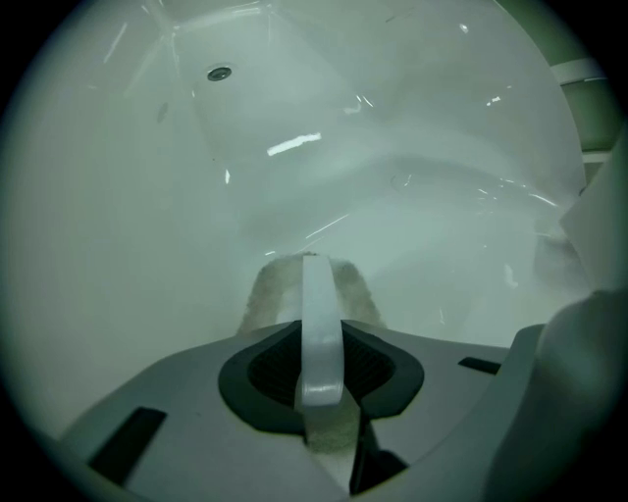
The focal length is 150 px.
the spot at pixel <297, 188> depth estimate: 28.5 cm
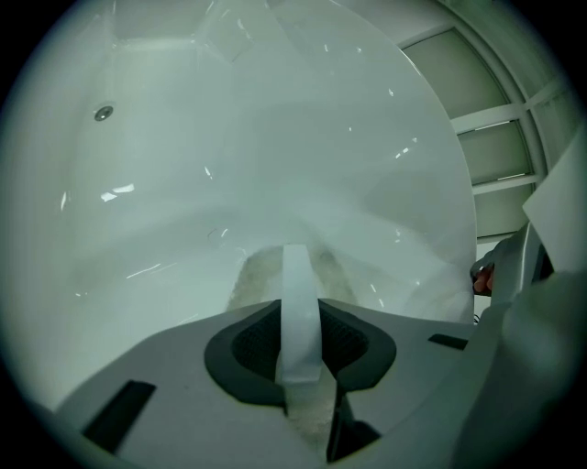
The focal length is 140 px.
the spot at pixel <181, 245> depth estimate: 26.7 cm
